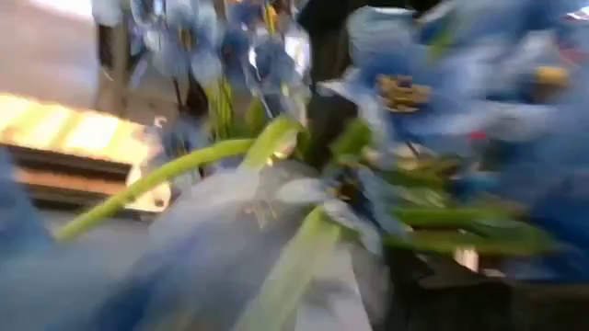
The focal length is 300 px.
how far r the fingers from the broad green leaf @ x=307, y=251
A rough figure will do. Tell me briefly.
Straight-line range from the fingertips to the broad green leaf @ x=307, y=251: 4 cm.
